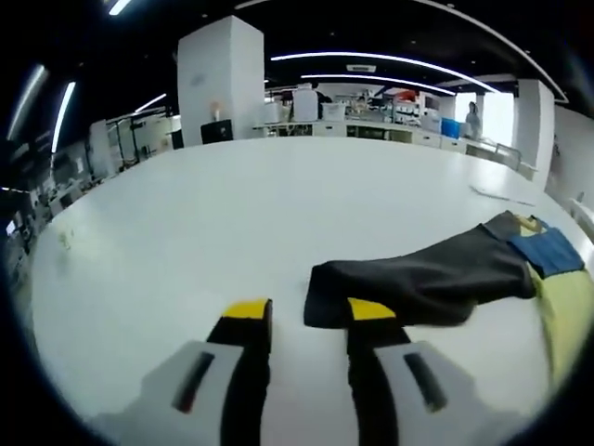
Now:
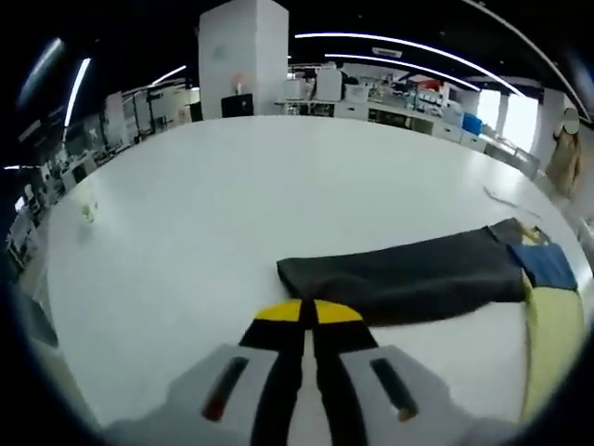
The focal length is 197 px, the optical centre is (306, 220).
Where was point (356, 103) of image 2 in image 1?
[334, 121]
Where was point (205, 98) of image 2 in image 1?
[185, 126]
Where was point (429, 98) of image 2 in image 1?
[406, 109]
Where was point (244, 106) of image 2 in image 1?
[223, 132]
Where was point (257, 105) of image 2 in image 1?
[236, 131]
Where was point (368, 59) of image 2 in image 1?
[342, 76]
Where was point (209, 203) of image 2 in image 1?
[175, 230]
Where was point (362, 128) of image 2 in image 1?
[343, 143]
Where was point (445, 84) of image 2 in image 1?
[421, 93]
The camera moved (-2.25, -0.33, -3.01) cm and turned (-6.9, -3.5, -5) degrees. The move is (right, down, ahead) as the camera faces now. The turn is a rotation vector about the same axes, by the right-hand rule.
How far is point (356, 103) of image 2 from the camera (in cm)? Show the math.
In image 1: (334, 121)
Lens distortion: too large to triangulate
Depth ≈ 186.5 cm
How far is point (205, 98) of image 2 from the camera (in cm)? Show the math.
In image 1: (185, 126)
Lens distortion: too large to triangulate
Depth ≈ 201.5 cm
